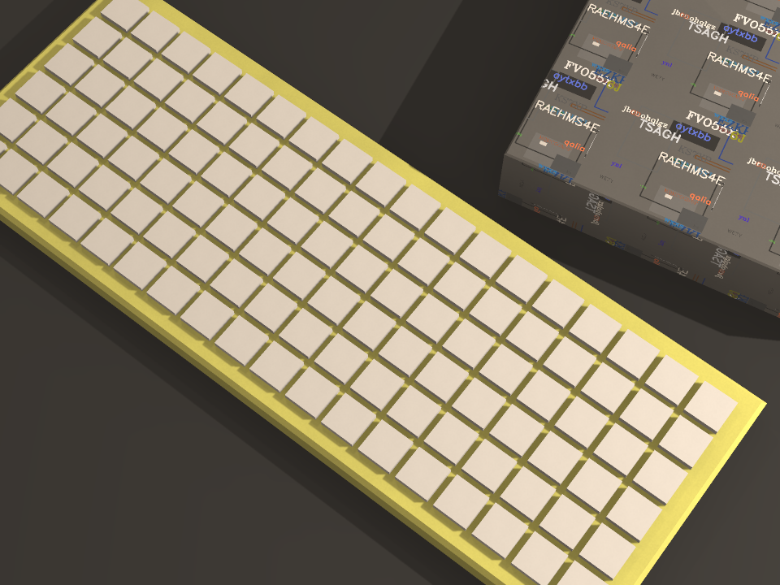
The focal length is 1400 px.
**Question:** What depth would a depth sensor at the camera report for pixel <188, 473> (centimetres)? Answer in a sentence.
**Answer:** Pixel <188, 473> has a depth from the camera of 57.6 centimetres.

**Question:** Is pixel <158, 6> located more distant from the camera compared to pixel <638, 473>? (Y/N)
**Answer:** Y.

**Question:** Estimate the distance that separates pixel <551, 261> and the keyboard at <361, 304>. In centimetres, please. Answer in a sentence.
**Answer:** The estimated distance from the keyboard at <361, 304> to pixel <551, 261> is 8.5 centimetres.

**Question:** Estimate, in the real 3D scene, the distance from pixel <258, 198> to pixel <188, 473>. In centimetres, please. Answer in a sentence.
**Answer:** The direct distance between pixel <258, 198> and pixel <188, 473> works out to 12.4 centimetres.

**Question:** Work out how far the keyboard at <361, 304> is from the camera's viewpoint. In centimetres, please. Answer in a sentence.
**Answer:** The keyboard at <361, 304> lies at roughly 59.4 centimetres from the camera.

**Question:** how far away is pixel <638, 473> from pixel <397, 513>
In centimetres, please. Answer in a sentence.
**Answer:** Measured point to point, pixel <397, 513> and pixel <638, 473> are 9.8 centimetres apart.

